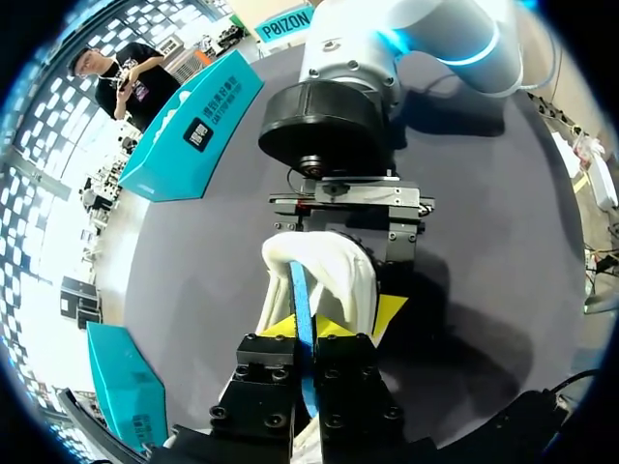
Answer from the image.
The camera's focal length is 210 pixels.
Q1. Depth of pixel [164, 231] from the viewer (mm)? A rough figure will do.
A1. 385 mm.

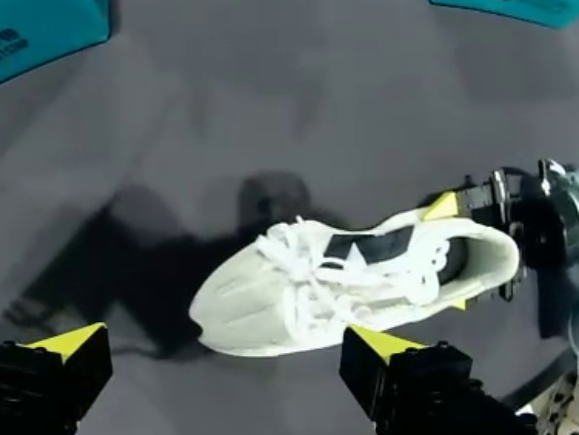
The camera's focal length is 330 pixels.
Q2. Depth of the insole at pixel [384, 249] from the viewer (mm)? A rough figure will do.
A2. 252 mm.

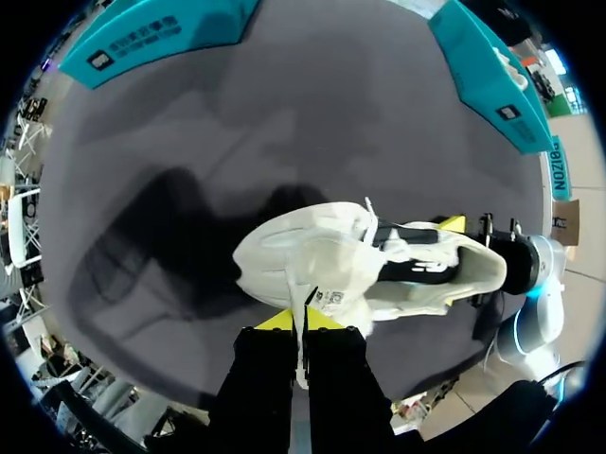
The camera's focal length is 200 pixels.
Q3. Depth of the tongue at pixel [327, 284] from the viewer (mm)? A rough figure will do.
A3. 115 mm.

